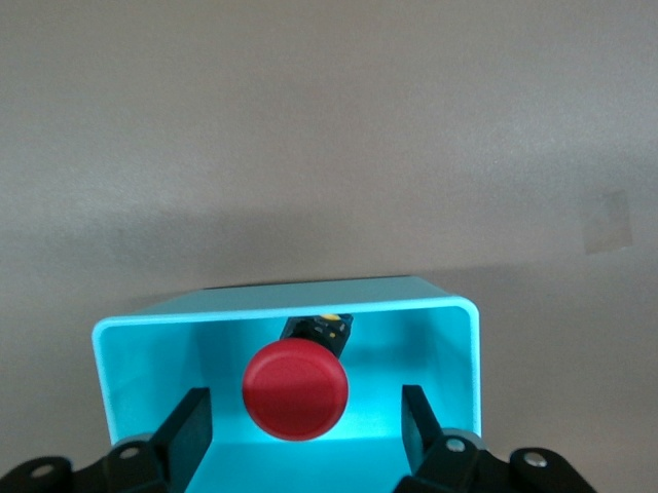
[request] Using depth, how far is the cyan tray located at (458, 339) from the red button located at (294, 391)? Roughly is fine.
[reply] around 7 cm
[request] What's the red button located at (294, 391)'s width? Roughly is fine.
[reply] around 4 cm
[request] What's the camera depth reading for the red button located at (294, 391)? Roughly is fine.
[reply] around 14 cm
